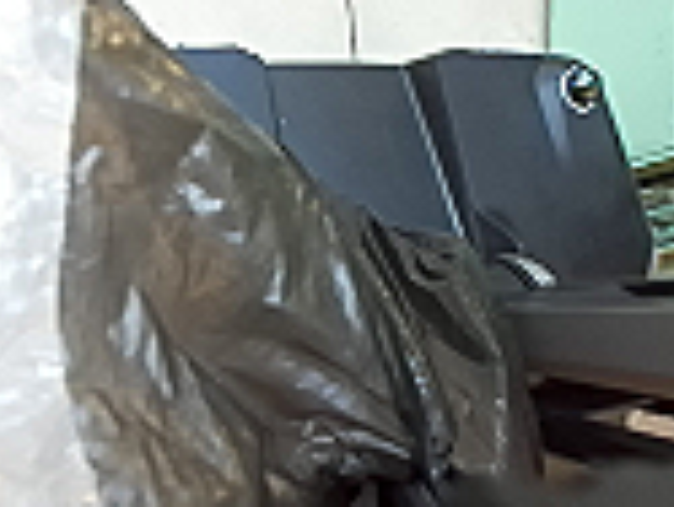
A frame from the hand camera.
Operator: Which one is deeper in the image, the spot at pixel (423,24) or the spot at pixel (401,153)?
(A) the spot at pixel (423,24)
(B) the spot at pixel (401,153)
Robot: (A) the spot at pixel (423,24)
Operator: The spot at pixel (369,24) is less than 48 inches from camera, true?
(A) Yes
(B) No
Robot: (A) Yes
Operator: distance from camera to the spot at pixel (531,272)?
(A) 16.6 inches
(B) 33.8 inches
(C) 68.9 inches
Robot: (A) 16.6 inches
